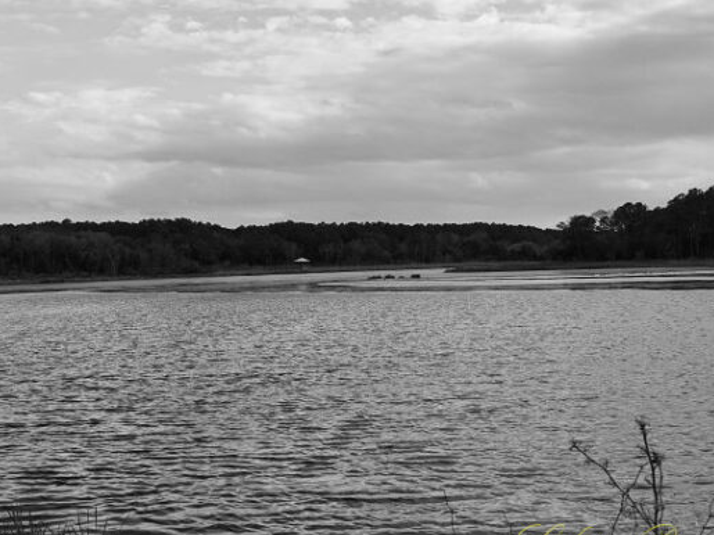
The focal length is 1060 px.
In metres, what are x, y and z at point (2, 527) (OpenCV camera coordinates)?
(-4.30, 3.16, 12.49)

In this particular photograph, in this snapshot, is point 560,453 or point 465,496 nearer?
point 465,496

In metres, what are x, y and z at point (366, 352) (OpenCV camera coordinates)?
(0.34, 3.21, 40.06)

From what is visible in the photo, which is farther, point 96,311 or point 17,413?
point 96,311

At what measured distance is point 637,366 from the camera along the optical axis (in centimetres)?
3288

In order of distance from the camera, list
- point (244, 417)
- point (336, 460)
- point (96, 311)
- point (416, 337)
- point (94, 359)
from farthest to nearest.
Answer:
point (96, 311) → point (416, 337) → point (94, 359) → point (244, 417) → point (336, 460)

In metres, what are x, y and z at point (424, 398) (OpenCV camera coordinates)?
(1.66, 3.25, 26.59)

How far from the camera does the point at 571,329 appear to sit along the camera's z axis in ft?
160

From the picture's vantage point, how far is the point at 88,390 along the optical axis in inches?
1146

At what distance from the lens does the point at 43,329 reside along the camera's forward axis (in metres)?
56.9

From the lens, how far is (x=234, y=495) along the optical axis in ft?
50.7

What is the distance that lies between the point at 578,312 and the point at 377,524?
1927 inches

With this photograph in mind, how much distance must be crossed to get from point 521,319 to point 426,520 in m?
43.9

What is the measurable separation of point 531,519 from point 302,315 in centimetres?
5382

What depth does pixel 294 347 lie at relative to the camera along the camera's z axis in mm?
43388

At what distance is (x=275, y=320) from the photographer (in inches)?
2444

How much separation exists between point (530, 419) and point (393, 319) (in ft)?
124

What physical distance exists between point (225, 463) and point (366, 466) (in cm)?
244

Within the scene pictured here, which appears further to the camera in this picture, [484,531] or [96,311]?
[96,311]

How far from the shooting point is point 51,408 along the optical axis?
25.4 meters

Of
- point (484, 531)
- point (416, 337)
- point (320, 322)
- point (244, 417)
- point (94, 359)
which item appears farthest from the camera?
point (320, 322)

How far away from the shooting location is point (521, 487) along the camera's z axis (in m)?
15.9

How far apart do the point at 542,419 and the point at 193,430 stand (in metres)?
7.38
